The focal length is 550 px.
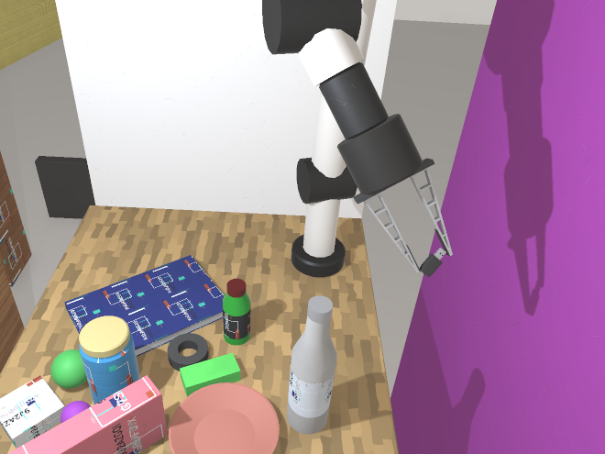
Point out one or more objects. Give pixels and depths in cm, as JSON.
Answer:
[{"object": "plate", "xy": [224, 423], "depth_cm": 78.1}, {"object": "plug", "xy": [432, 262], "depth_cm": 64.0}, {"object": "block", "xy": [210, 372], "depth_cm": 82.6}]

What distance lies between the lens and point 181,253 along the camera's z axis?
1.077m

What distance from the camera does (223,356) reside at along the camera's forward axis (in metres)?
0.853

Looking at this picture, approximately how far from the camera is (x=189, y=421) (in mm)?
773

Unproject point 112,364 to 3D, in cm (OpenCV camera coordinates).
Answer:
(-25.2, 18.2, 71.6)

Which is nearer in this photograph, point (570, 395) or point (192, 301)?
point (570, 395)

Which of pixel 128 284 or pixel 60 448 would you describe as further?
pixel 128 284

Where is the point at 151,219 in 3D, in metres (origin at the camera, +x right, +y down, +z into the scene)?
(-0.322, -0.016, 1.158)

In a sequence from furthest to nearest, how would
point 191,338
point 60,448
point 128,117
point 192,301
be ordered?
point 128,117
point 192,301
point 191,338
point 60,448

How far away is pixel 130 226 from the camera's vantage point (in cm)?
113.6

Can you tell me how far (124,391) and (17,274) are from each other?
4.990 feet

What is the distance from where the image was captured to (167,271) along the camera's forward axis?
100.7 cm

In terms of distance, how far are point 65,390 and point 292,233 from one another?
53.2 centimetres

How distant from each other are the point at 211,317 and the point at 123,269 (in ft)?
0.729

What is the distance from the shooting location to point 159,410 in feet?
2.374

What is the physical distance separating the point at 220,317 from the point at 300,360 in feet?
0.924

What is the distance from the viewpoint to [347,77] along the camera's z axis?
577 millimetres

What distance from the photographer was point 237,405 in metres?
0.802
